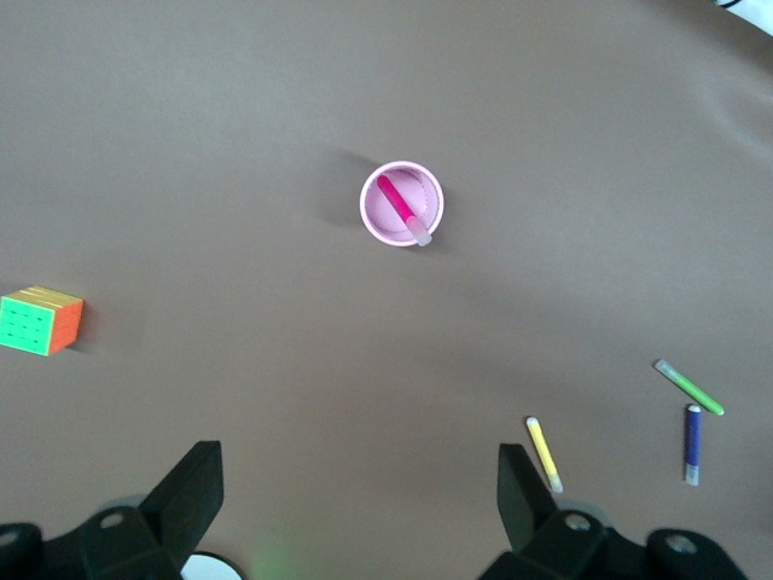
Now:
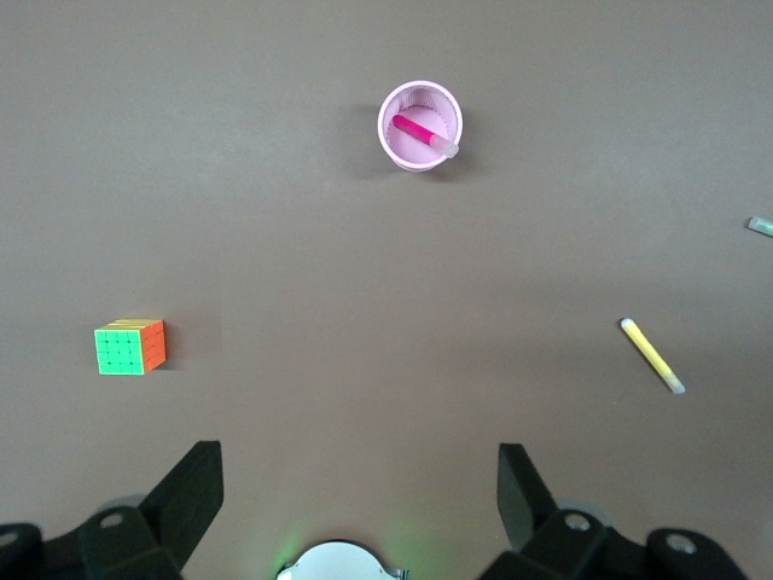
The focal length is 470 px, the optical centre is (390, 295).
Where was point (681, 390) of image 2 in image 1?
[560, 490]
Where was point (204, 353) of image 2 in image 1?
[120, 345]
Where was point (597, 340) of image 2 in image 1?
[502, 429]
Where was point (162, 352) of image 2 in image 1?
[73, 333]
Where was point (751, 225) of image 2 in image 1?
[657, 366]
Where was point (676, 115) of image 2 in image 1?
[627, 254]
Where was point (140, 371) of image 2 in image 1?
[44, 352]
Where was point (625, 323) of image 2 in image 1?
[530, 421]
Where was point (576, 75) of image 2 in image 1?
[555, 192]
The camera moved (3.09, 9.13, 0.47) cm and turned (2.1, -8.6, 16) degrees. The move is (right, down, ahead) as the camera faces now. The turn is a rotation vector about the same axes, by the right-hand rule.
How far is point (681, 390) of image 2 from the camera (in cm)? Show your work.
In image 1: (560, 490)
Lens distortion: small
With the camera's turn undone = (560, 490) rotated by (-2.1, 8.6, -16) degrees = (704, 456)
Shift in y = 456 - 390 = 66 px
Pixels from centre = 456 - 295 = 161 px
Depth = (focal length * move down - pixels from centre * move ahead) / shift = (470 * 9.13 - 161 * 0.47) / 66 = (4291.1 - 75.67) / 66 = 4215.43 / 66 = 63.9 cm
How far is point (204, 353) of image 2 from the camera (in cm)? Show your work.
In image 1: (120, 345)
Lens distortion: small
With the camera's turn undone = (120, 345) rotated by (-2.1, 8.6, -16) degrees = (229, 417)
Shift in y = 417 - 353 = 64 px
Pixels from centre = 417 - 295 = 122 px
Depth = (focal length * move down - pixels from centre * move ahead) / shift = (470 * 9.13 - 122 * 0.47) / 64 = (4291.1 - 57.34) / 64 = 4233.76 / 64 = 66.2 cm
